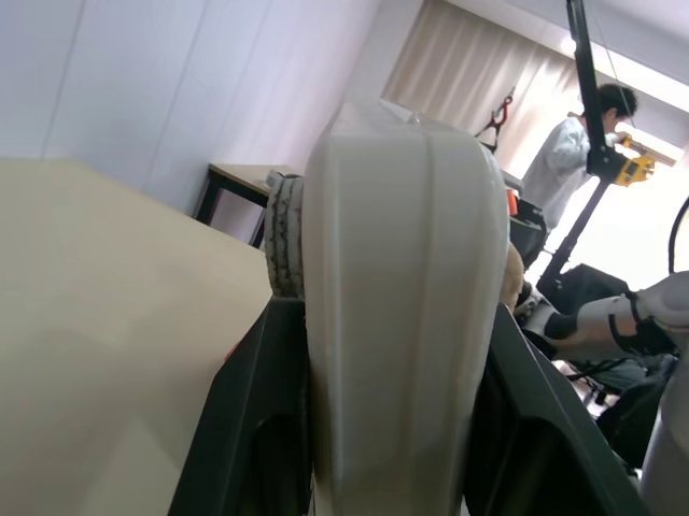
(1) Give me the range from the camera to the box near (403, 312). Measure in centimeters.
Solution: I'd estimate 5.9cm.
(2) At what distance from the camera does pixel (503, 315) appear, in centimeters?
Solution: Roughly 7.3cm.
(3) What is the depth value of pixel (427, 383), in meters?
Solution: About 0.061m from the camera.
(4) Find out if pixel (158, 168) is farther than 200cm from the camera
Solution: No.
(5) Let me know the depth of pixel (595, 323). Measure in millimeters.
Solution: It's 398mm away.
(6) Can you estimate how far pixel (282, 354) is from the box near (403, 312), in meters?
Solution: Close to 0.019m.
